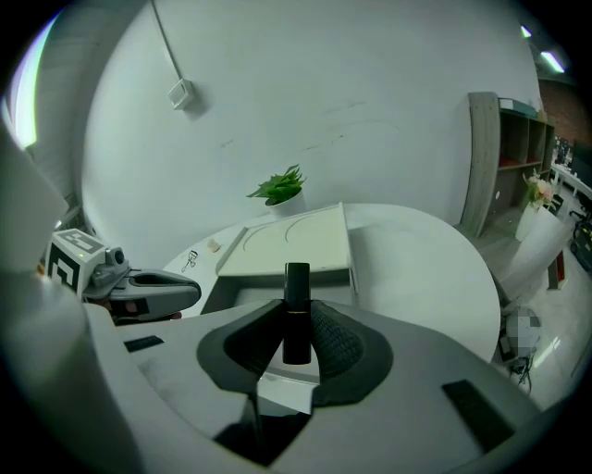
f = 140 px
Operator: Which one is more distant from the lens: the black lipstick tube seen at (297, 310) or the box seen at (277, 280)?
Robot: box
